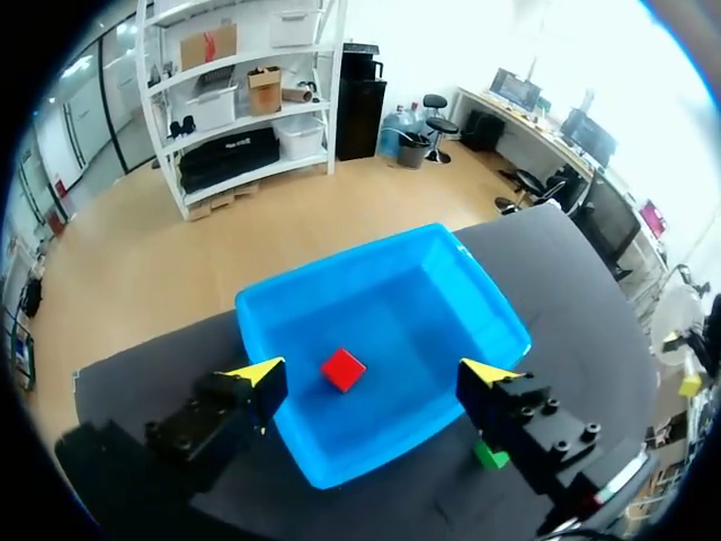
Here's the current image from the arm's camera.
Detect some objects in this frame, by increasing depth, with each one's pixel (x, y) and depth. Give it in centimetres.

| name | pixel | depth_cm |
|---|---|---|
| green block | [487, 458] | 16.3 |
| red cube | [343, 370] | 19.1 |
| blue plastic bin | [412, 304] | 27.1 |
| white metal shelf | [288, 108] | 104.2 |
| black bag | [213, 162] | 112.0 |
| white plastic storage box | [300, 136] | 128.6 |
| white metal shelf | [284, 165] | 138.6 |
| black trash bin | [414, 149] | 165.8 |
| black stool | [443, 126] | 168.6 |
| black bag | [481, 132] | 205.3 |

